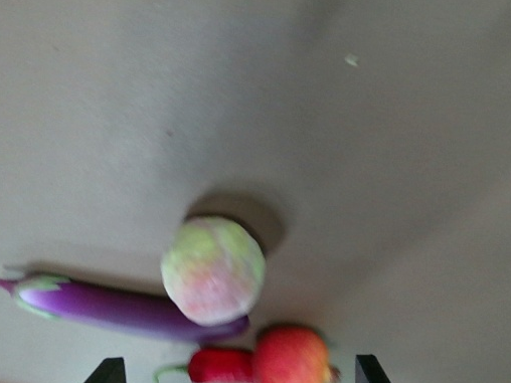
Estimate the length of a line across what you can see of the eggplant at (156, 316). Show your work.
Actual size ≈ 24.7 cm
Edges: (0, 287), (242, 332)
Apparent size = √((242 − 0)² + (332 − 287)²) = 246 px
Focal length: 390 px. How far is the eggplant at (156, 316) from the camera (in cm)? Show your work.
Depth = focal length × actual size ÷ apparent size = 390 × 24.7 ÷ 246 = 39.2 cm
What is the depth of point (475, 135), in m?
0.23
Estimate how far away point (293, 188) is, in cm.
27.1
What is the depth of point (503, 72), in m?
0.20
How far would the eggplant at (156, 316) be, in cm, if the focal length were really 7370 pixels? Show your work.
Depth = focal length × actual size ÷ apparent size = 7370 × 24.7 ÷ 246 = 740.0 cm
